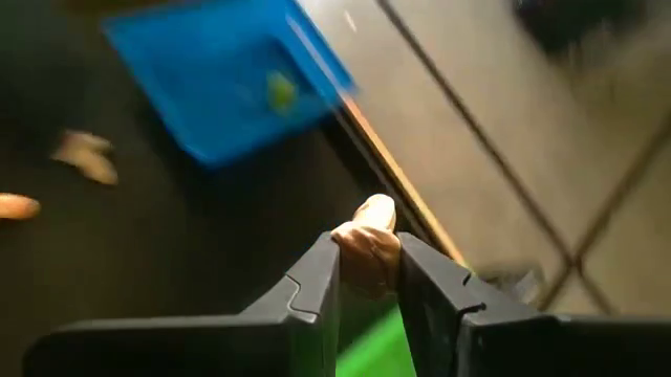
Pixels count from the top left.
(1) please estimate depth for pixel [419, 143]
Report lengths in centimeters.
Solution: 160.9 centimeters.
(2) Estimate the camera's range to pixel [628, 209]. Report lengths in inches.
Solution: 84.7 inches.
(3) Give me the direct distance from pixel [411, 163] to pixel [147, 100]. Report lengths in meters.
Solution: 1.357 meters.
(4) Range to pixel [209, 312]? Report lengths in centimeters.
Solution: 24.5 centimeters.
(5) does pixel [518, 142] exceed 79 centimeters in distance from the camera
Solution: Yes.
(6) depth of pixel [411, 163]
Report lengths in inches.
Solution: 60.9 inches.
